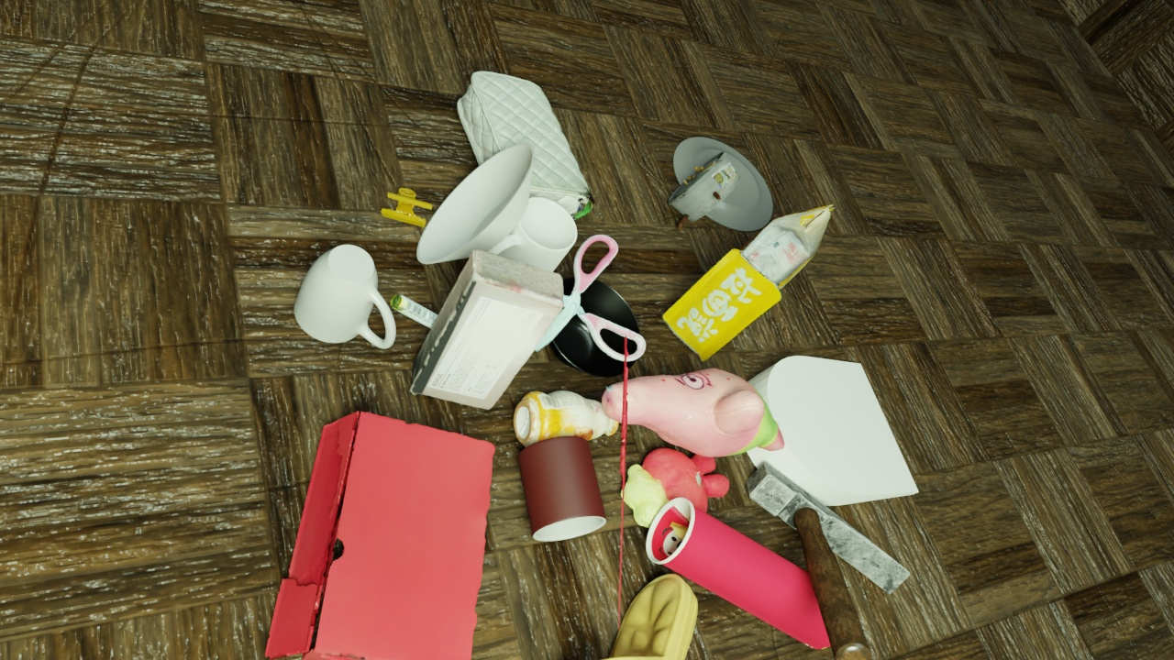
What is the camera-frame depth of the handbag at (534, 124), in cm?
105.7
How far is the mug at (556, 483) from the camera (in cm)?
84.0
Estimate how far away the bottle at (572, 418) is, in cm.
88.0
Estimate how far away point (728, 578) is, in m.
0.829
